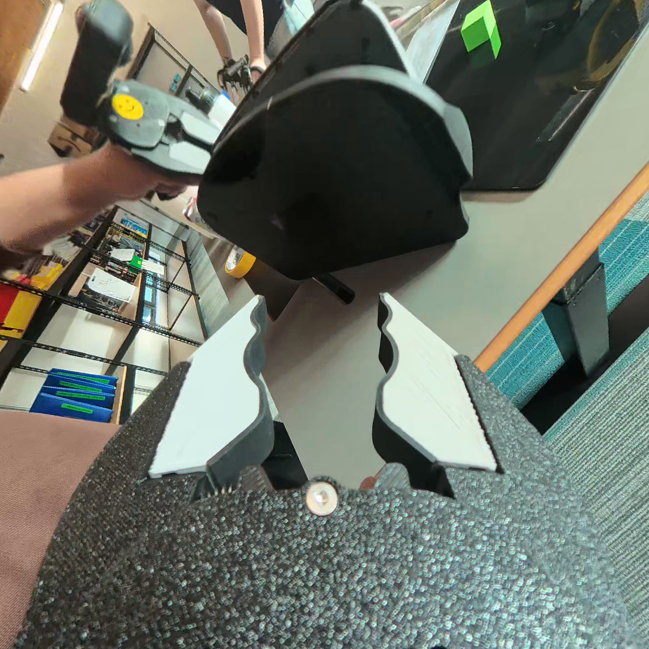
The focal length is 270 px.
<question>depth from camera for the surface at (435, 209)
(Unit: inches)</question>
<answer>8.7 in</answer>
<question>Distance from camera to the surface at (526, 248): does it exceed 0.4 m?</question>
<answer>nope</answer>
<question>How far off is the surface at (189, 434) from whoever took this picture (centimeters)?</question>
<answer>6.7 cm</answer>
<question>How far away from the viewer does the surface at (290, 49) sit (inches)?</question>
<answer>7.6 in</answer>
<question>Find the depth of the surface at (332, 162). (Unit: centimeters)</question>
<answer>19.8 cm</answer>
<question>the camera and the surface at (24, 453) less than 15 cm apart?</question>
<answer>nope</answer>
